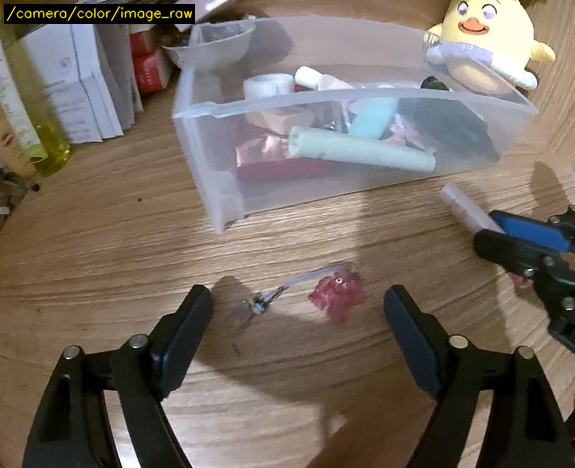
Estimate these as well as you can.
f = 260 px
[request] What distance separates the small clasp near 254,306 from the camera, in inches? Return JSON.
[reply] {"estimate_in": 4.9}
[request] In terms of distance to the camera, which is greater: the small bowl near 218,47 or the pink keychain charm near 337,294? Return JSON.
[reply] {"estimate": "small bowl"}
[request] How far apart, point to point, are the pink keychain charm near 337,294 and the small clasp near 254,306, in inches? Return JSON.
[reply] {"estimate_in": 1.6}
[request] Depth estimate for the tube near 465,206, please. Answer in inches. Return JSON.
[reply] {"estimate_in": 4.9}
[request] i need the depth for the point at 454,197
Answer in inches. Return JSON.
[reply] {"estimate_in": 5.1}
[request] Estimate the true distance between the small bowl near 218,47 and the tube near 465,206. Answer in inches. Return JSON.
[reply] {"estimate_in": 9.1}
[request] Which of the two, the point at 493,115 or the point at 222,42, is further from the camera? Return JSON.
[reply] {"estimate": "point at 222,42"}
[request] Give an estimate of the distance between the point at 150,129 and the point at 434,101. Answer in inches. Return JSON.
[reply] {"estimate_in": 8.9}
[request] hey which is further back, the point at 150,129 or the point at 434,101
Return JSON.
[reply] {"estimate": "point at 150,129"}
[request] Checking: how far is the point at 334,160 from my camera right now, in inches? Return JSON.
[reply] {"estimate_in": 5.0}
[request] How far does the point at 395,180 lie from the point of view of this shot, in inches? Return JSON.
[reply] {"estimate_in": 6.3}
